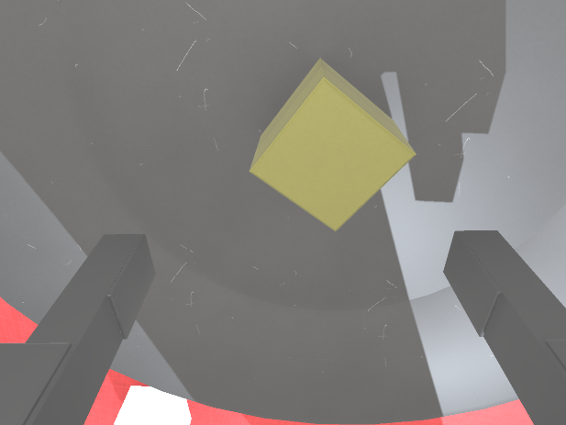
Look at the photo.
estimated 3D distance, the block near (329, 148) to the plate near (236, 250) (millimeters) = 60
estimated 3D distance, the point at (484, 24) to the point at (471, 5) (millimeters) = 5
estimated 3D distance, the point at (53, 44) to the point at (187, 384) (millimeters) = 126
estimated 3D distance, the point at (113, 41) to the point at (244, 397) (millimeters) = 135
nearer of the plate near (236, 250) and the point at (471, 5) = point at (471, 5)
